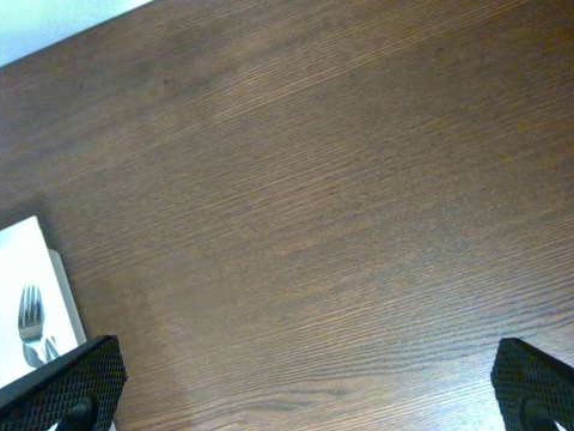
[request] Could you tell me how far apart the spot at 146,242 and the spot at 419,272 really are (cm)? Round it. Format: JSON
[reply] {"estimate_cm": 26}
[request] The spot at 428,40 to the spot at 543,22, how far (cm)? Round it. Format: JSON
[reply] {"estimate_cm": 10}
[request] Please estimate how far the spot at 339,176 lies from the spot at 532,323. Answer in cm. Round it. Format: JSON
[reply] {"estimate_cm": 21}
